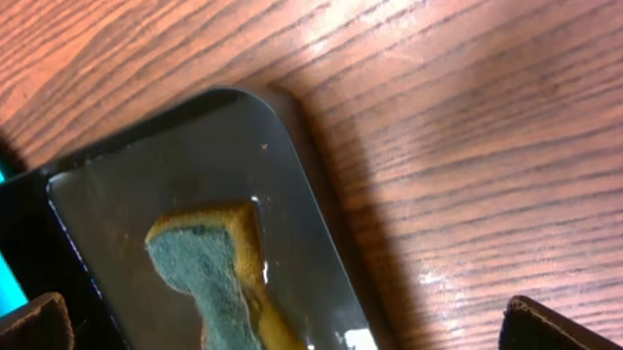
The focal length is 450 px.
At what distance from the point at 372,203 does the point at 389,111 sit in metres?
0.044

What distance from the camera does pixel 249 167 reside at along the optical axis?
0.219m

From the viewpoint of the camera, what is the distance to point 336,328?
23.9 centimetres

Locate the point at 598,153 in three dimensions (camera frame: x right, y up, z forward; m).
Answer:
(0.110, 0.009, 0.179)

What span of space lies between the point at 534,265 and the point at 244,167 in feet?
0.450

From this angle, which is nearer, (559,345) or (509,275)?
(559,345)

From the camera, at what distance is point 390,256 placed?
0.219 m

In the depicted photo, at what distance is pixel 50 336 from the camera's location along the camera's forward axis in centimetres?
8.7

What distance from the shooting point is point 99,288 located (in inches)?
10.86

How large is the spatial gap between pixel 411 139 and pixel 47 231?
0.214 m

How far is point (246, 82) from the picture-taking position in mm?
208

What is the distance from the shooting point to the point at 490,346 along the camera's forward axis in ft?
0.729

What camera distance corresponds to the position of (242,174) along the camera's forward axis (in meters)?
0.221

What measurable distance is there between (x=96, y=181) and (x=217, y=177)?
77 mm

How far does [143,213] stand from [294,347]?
11.0cm

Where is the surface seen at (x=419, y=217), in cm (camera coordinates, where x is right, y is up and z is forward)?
(4.9, -1.9, 20.9)

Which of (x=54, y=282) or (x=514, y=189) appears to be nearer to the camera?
(x=514, y=189)

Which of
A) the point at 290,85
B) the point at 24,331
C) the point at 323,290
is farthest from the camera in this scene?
the point at 323,290

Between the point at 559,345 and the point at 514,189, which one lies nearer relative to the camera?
the point at 559,345

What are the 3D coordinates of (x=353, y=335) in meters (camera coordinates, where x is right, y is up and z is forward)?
(0.021, -0.083, 0.238)

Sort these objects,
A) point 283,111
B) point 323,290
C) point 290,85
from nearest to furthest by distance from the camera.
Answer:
point 283,111 < point 290,85 < point 323,290

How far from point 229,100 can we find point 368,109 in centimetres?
6.3

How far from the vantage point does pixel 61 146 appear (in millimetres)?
253
